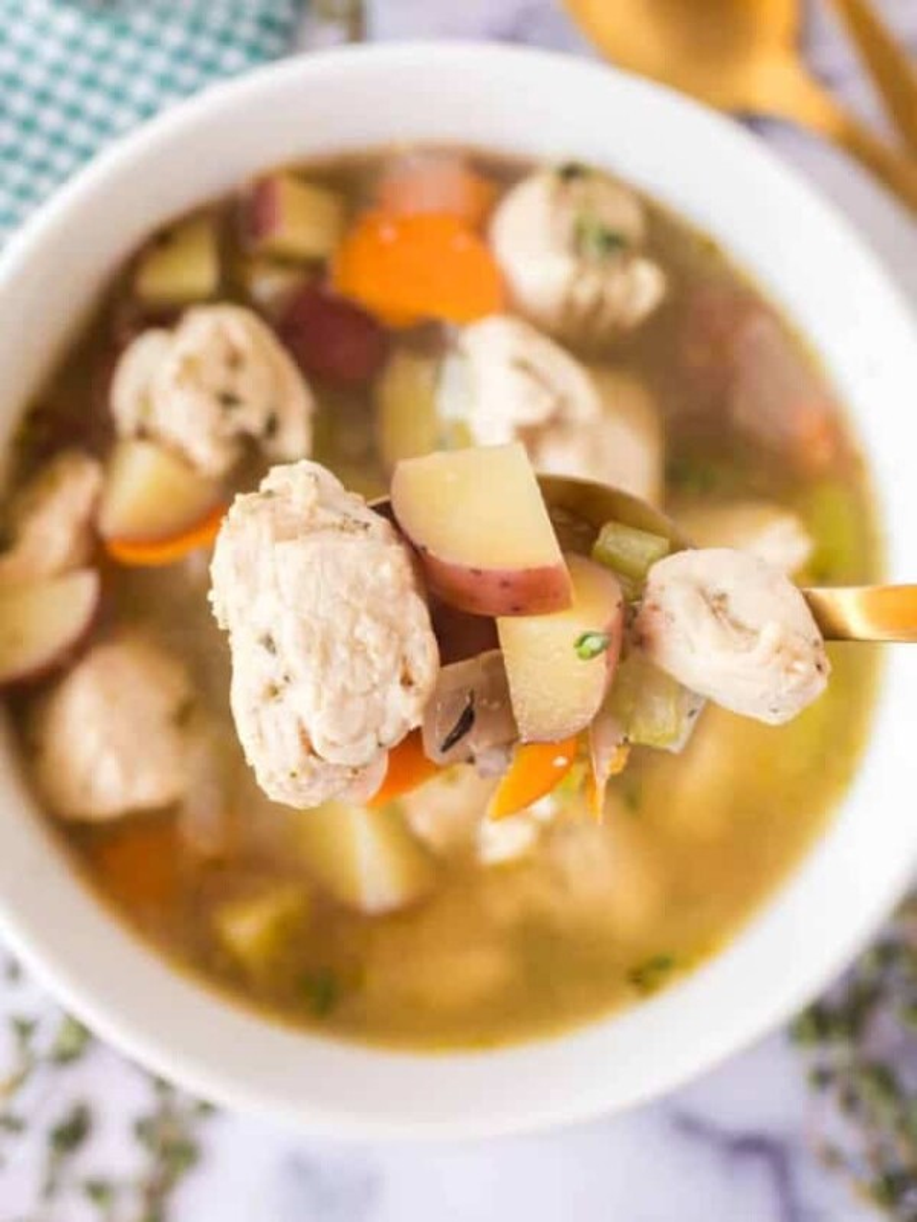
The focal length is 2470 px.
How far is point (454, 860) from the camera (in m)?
0.379
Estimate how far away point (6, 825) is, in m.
0.363
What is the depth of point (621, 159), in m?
0.381
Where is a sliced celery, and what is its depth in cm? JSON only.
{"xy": [650, 704], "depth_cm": 29.2}
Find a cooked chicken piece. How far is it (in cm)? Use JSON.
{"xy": [318, 636], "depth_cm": 26.7}
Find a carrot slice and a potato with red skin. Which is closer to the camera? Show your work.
Carrot slice: at (417, 269), depth: about 38.4 cm
Potato with red skin: at (564, 656), depth: about 28.0 cm
Comparison: 28.0 < 38.4
Answer: potato with red skin
